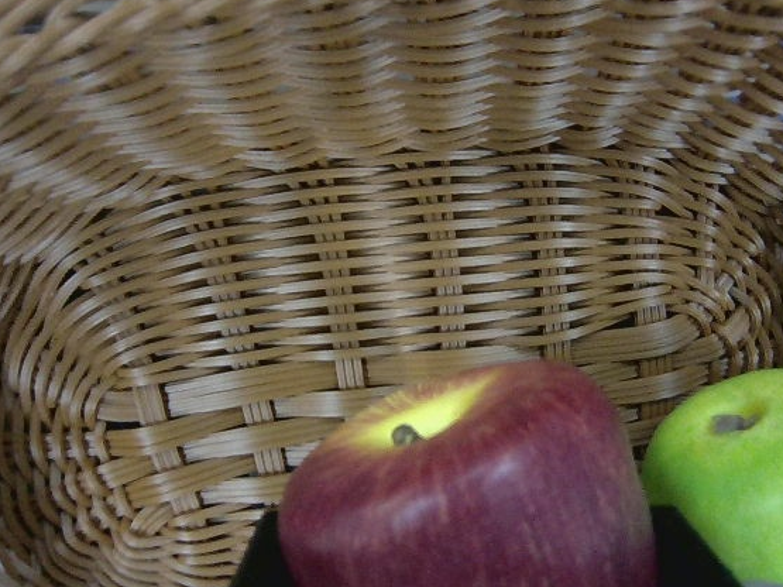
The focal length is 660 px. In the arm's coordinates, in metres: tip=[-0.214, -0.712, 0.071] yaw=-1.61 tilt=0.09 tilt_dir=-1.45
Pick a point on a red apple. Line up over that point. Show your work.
Red apple: pixel (460, 535)
Spot straight below the gripper: (467, 531)
Error right in the image ≈ -0.008 m
Error up in the image ≈ 0.020 m
Image right, in the arm's axes = (cos(yaw), sin(yaw)) = (cos(-1.61), sin(-1.61)) = (-0.039, -0.999)
Image up, in the arm's axes = (-sin(yaw), cos(yaw)) = (0.999, -0.039)
Move = error right * image right + error up * image up = -0.008 * (-0.039, -0.999) + 0.020 * (0.999, -0.039) = (0.020, 0.007) m
New position = tip + move = (-0.214, -0.712) + (0.020, 0.007) = (-0.194, -0.705) m
Distance to move = sqrt(0.020^2 + 0.007^2) = 0.021 m
Lined up to begin with (within 0.02 m)? 0.021 >= 0.02, so no
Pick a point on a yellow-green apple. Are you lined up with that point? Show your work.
Yellow-green apple: pixel (769, 480)
Spot straight below the gripper: (467, 531)
Error right in the image ≈ 0.076 m
Error up in the image ≈ 0.009 m
Image right, in the arm's axes = (cos(yaw), sin(yaw)) = (cos(-1.61), sin(-1.61)) = (-0.039, -0.999)
Image up, in the arm's axes = (-sin(yaw), cos(yaw)) = (0.999, -0.039)
Move = error right * image right + error up * image up = 0.076 * (-0.039, -0.999) + 0.009 * (0.999, -0.039) = (0.006, -0.076) m
New position = tip + move = (-0.214, -0.712) + (0.006, -0.076) = (-0.208, -0.788) m
Distance to move = sqrt(0.006^2 + (-0.076)^2) = 0.076 m
Lined up (within 0.02 m)? 0.076 >= 0.02, so no
